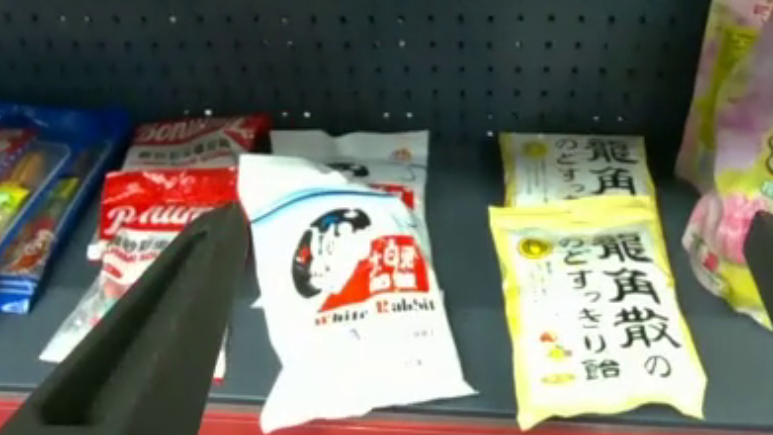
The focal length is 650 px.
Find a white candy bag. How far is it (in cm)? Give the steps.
Position in the image: (354, 305)
Edges: (261, 292), (428, 262)
Span in the image = √((428 - 261)² + (292 - 262)²) = 170 px
Actual span ≈ 10.1 cm
Distance = focal length × actual span / span in the image = 650 × 10.1 / 170 = 38.6 cm
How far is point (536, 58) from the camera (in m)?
0.461
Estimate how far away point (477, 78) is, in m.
0.474
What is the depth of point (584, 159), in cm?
47.2
